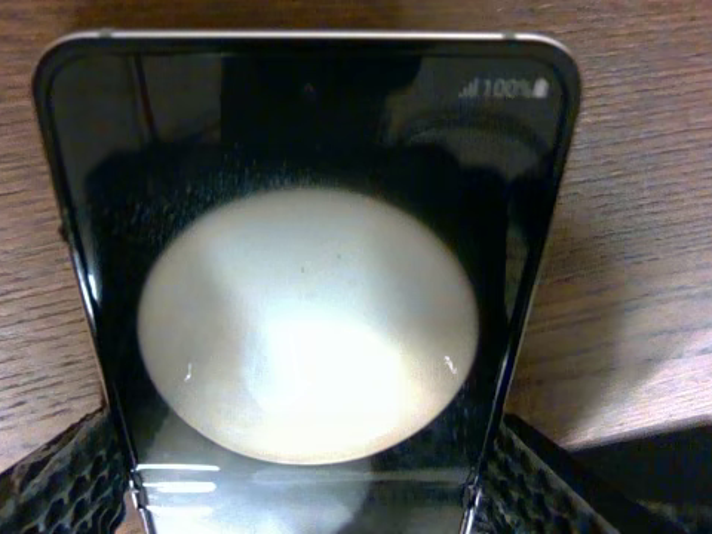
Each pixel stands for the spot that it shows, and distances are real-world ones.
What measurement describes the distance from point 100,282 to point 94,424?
2.6 cm

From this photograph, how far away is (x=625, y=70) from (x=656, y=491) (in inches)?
3.33

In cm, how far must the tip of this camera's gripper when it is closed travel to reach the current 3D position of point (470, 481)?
3.2

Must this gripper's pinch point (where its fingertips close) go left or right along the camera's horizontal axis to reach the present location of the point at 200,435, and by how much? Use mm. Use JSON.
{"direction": "left", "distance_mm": 19}

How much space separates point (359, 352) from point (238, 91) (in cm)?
4.4

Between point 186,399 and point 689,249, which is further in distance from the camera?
point 689,249

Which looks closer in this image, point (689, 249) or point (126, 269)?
point (126, 269)

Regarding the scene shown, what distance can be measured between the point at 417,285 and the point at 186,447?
51 millimetres

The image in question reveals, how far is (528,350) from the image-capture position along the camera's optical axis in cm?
12.7

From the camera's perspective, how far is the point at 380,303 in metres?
0.077

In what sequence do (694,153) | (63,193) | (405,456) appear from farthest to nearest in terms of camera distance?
(694,153) > (405,456) > (63,193)

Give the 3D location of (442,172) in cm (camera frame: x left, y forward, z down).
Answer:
(-1.2, 7.1, -1.4)

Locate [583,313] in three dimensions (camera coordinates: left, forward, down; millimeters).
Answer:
(-58, 129, 12)

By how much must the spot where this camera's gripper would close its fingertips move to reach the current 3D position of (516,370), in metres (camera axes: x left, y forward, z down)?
(-0.050, 0.033, -0.007)

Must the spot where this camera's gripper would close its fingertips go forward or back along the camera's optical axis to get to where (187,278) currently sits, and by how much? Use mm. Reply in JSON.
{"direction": "back", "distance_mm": 23}

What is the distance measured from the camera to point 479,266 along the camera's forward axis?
78 millimetres

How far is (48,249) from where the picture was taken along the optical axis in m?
0.075

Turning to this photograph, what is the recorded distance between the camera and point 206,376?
78 mm

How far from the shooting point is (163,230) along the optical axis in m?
0.069

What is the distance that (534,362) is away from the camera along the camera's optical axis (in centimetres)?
13.0

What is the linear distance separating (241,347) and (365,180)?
0.033 m

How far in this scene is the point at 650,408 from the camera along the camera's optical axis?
0.531 feet

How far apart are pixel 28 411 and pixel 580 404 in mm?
143

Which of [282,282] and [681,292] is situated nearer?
[282,282]

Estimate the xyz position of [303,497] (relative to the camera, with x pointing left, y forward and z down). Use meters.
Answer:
(0.010, 0.093, 0.045)

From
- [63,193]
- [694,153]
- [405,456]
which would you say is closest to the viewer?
[63,193]

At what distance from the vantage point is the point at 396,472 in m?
0.093
